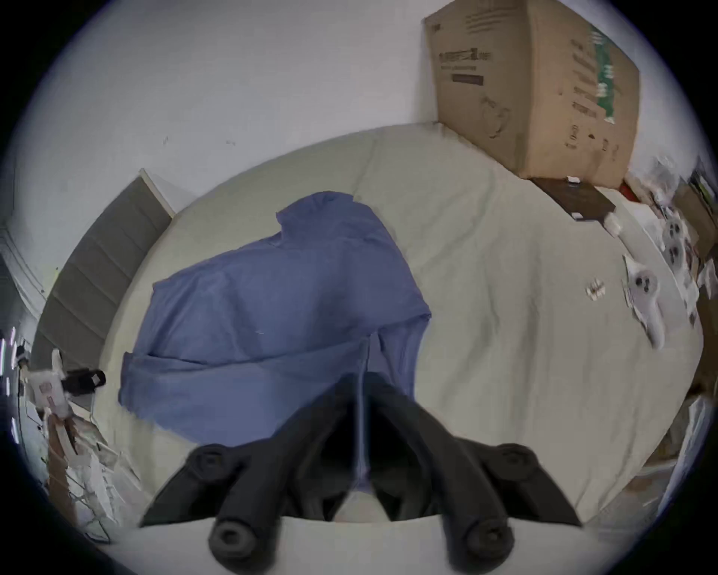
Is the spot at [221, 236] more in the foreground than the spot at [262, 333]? No.
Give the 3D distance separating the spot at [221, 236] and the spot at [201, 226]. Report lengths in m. Around 0.212 m.
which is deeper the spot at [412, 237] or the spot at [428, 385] The spot at [412, 237].
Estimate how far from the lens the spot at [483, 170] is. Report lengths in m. Around 0.384 m.
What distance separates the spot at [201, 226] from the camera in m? Around 0.560 m.
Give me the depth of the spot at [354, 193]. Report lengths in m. Around 0.407 m.
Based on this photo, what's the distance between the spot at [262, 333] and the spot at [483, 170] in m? Around 0.540 m.
